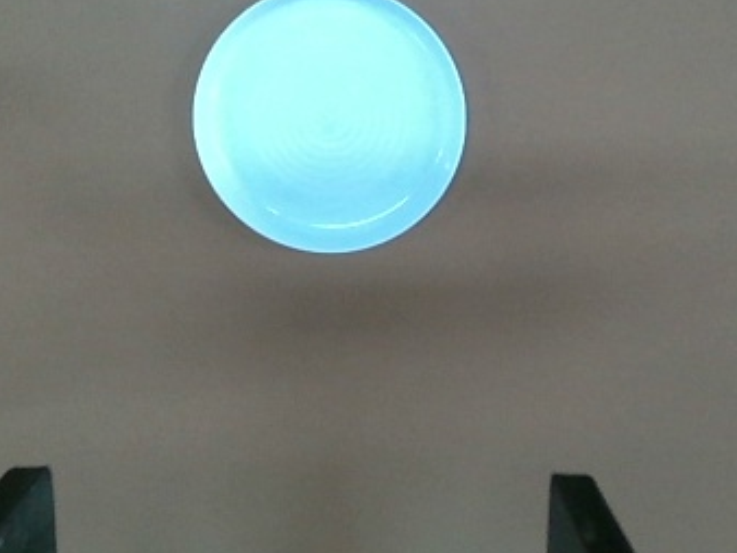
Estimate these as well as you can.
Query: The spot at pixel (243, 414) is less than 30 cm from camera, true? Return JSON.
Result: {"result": false}
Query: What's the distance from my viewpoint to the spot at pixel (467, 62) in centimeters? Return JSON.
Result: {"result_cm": 56.9}
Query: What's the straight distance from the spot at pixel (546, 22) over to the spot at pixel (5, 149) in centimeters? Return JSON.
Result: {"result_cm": 38.7}
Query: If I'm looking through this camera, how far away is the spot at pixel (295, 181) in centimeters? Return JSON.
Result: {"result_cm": 59.1}
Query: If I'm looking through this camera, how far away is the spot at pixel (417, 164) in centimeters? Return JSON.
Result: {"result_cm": 58.7}
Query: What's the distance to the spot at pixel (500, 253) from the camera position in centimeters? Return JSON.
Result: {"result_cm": 61.4}
